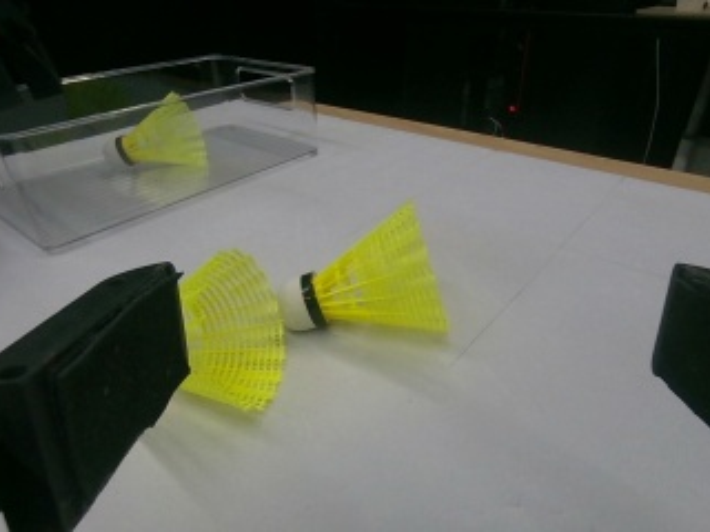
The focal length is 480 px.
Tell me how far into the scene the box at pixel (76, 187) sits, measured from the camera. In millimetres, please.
313 millimetres from the camera.

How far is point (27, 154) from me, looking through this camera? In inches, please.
The depth is 11.2 inches.

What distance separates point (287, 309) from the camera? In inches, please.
Depth: 9.1 inches.

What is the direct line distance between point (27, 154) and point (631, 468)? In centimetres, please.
They're about 34.0 centimetres apart.

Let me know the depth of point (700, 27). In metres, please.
Around 0.782 metres.

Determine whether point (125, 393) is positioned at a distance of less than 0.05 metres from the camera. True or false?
False.

